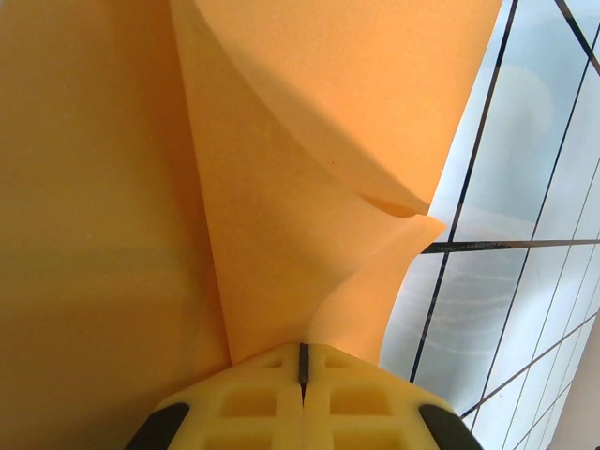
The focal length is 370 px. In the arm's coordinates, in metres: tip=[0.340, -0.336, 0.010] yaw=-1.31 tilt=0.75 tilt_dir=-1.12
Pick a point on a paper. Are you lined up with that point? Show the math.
Paper: at (281, 187)
Where the gripper would land if lowered straight down: (297, 358)
Error right in the picture: about -0.005 m
Error up in the picture: about 0.046 m
Picture right, in the arm's axes = (cos(yaw), sin(yaw)) = (cos(-1.31), sin(-1.31)) = (0.258, -0.966)
Picture up, in the arm's axes = (-sin(yaw), cos(yaw)) = (0.966, 0.258)
Move = error right * picture right + error up * picture up = -0.005 * (0.258, -0.966) + 0.046 * (0.966, 0.258) = (0.043, 0.017) m
New position = tip + move = (0.340, -0.336) + (0.043, 0.017) = (0.383, -0.319) m
Distance to move = sqrt(0.043^2 + 0.017^2) = 0.046 m
Lined up (within 0.02 m)? 0.046 >= 0.02, so no
